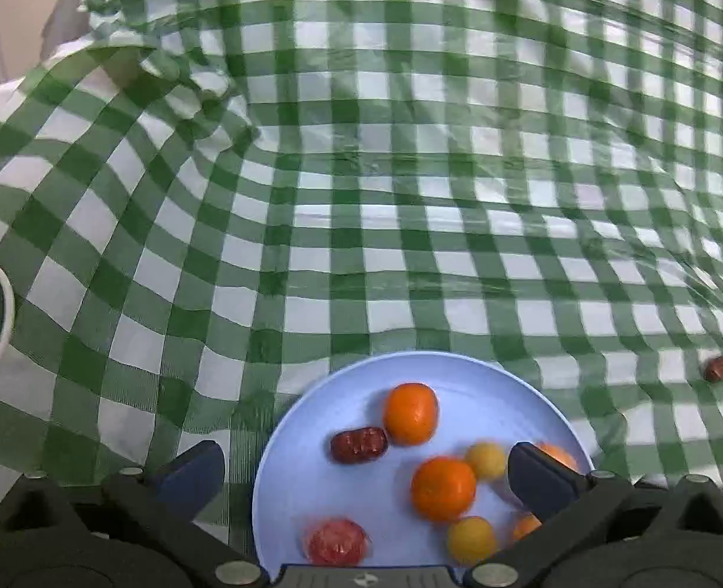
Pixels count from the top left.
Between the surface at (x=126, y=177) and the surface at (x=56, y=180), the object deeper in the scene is the surface at (x=126, y=177).
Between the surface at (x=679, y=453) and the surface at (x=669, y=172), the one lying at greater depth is the surface at (x=669, y=172).
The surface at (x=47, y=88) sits 23.2 centimetres from the camera.
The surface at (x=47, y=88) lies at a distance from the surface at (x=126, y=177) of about 10.3 centimetres.
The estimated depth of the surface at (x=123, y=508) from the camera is 7.1 centimetres.
